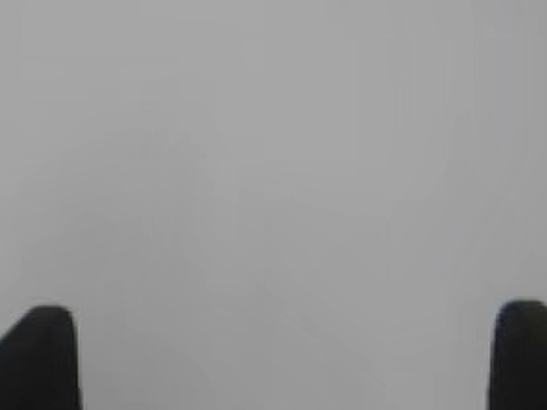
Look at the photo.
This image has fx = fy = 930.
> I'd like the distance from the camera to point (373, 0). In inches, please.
17.7
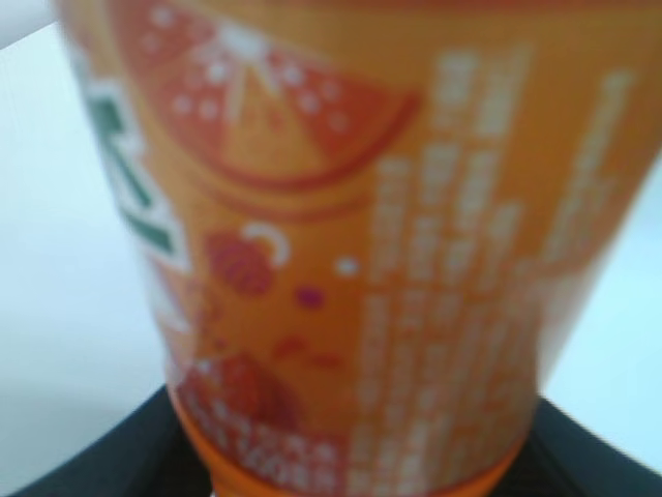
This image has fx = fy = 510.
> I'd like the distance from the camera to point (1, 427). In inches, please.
6.5
